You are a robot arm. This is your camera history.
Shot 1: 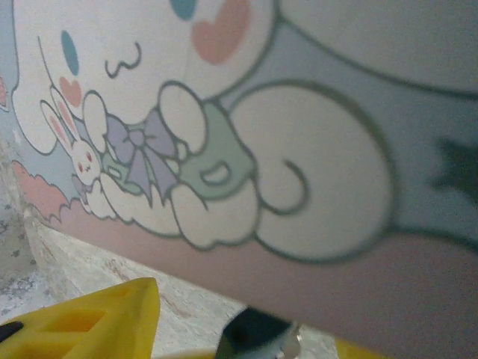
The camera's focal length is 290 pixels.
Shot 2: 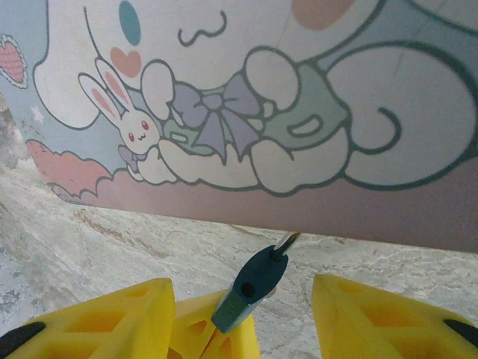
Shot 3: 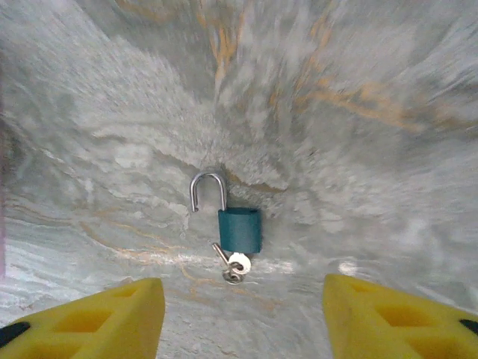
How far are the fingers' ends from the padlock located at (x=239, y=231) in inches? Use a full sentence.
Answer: Measured from the fingertips, the padlock located at (x=239, y=231) is 2.9 inches away.
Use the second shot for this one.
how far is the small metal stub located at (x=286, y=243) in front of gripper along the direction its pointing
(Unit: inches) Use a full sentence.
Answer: The approach depth from the fingertips to the small metal stub located at (x=286, y=243) is about 0.3 inches.
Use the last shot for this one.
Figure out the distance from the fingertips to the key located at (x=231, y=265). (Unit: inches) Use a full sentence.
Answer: Measured at the fingertips, my distance to the key located at (x=231, y=265) is 3.7 inches.
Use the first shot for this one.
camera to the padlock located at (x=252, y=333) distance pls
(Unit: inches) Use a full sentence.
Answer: The camera sees the padlock located at (x=252, y=333) at a depth of 3.0 inches.
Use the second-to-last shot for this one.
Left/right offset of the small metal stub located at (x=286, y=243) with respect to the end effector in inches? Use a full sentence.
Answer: Laterally, the small metal stub located at (x=286, y=243) lies away from the gripper tips by 0.6 inches right.
